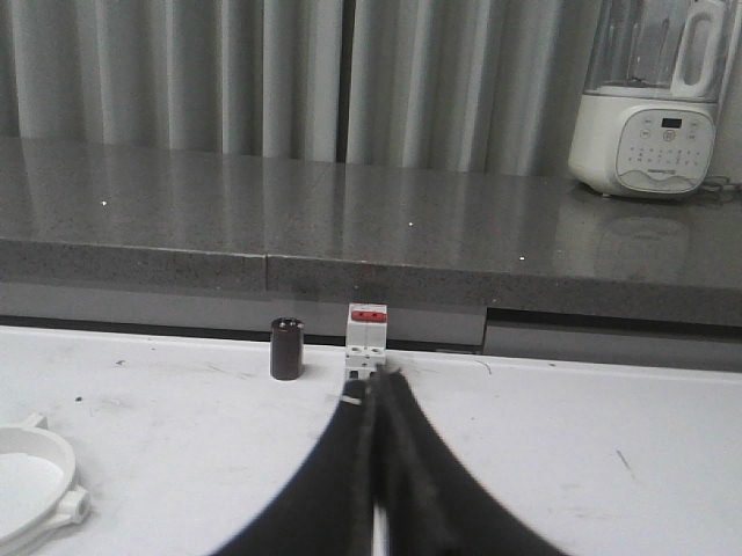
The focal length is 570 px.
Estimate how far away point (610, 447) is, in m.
0.463
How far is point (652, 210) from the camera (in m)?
0.901
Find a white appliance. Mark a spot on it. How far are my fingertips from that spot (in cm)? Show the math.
Where the fingertips would meet: at (382, 421), depth: about 11.7 cm
White appliance: at (645, 130), depth: about 90.3 cm
Forward = object depth - fingertip depth = 90.3 - 11.7 = 78.6 cm
Right of the fingertips: about 43.3 cm
Down from the fingertips: about -24.3 cm
Total distance = sqrt(forward^2 + right^2 + down^2) = sqrt(78.6^2 + 43.3^2 + (-24.3)^2) = 93.0 cm
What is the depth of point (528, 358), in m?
0.613
